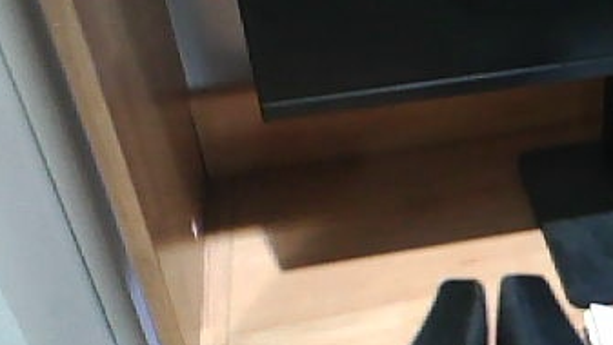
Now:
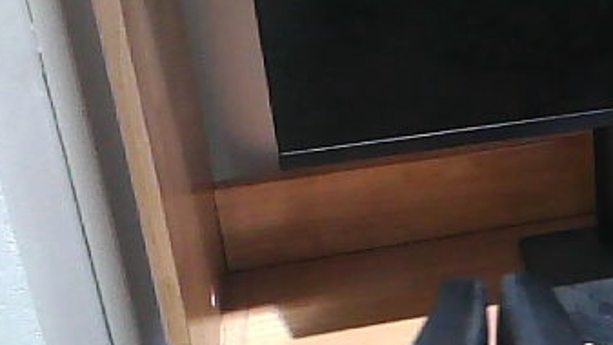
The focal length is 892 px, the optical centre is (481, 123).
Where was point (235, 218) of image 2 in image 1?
[214, 127]
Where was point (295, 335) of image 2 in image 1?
[285, 266]
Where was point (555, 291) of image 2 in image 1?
[557, 226]
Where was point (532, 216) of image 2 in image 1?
[533, 126]
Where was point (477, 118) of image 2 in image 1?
[484, 65]
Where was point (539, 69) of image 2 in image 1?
[556, 12]
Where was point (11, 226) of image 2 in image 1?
out of view
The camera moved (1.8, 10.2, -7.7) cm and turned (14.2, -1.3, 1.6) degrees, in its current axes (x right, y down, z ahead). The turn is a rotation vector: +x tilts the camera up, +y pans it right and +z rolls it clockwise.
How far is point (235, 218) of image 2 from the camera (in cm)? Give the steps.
Same point in image 1: (214, 127)
Lens distortion: small
Without the rotation = (214, 127) rotated by (-14.2, 1.3, -1.6) degrees = (231, 360)
Parallax in y = 360 - 218 = 142 px
Pixels from centre = 360 - 123 = 237 px
Depth = (focal length * move down - pixels from centre * move ahead) / parallax = (892 * 10.2 - 237 * (-7.7)) / 142 = (9098.4 - (-1824.9)) / 142 = 10923.3 / 142 = 76.9 cm
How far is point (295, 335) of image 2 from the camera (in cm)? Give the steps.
Same point in image 1: (285, 266)
Lens distortion: small
Without the rotation = (285, 266) rotated by (-14.2, 1.3, -1.6) degrees = (300, 512)
Parallax in y = 512 - 335 = 177 px
Pixels from centre = 512 - 123 = 389 px
Depth = (focal length * move down - pixels from centre * move ahead) / parallax = (892 * 10.2 - 389 * (-7.7)) / 177 = (9098.4 - (-2995.3)) / 177 = 12093.7 / 177 = 68.3 cm
